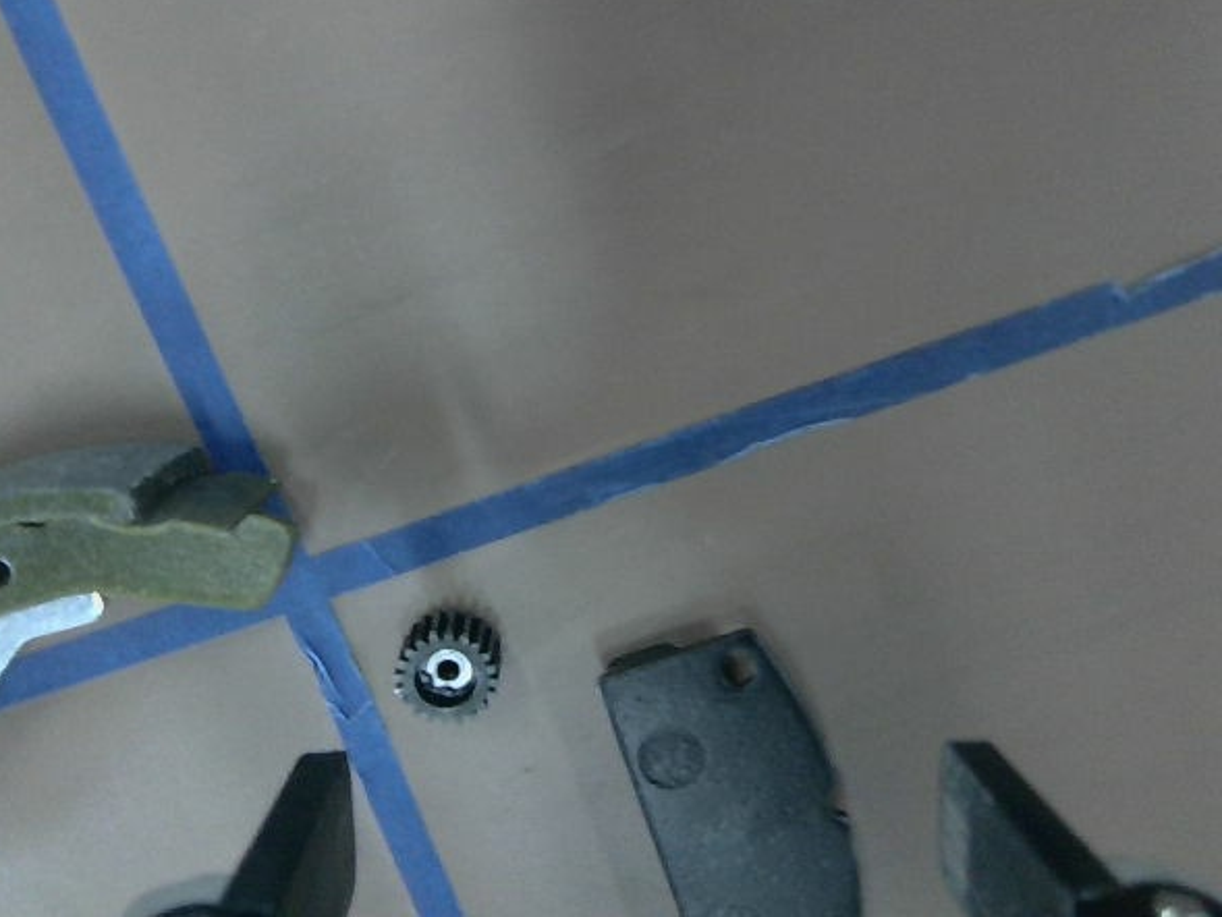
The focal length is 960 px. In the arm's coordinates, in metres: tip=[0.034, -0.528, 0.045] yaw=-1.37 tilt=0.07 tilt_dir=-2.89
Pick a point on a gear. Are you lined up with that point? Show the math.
Gear: pixel (449, 662)
Where the gripper would land: (623, 661)
Offset right in the image ≈ -0.037 m
Offset up in the image ≈ -0.001 m
Image right, in the arm's axes = (cos(yaw), sin(yaw)) = (cos(-1.37), sin(-1.37)) = (0.199, -0.980)
Image up, in the arm's axes = (-sin(yaw), cos(yaw)) = (0.980, 0.199)
Move = offset right * image right + offset up * image up = -0.037 * (0.199, -0.980) + (-0.001) * (0.980, 0.199) = (-0.008, 0.036) m
Goal = tip + move = (0.034, -0.528) + (-0.008, 0.036) = (0.026, -0.492) m
Length of the move = sqrt((-0.008)^2 + 0.036^2) = 0.037 m
Lined up (within 0.02 m)? 0.037 >= 0.02, so no
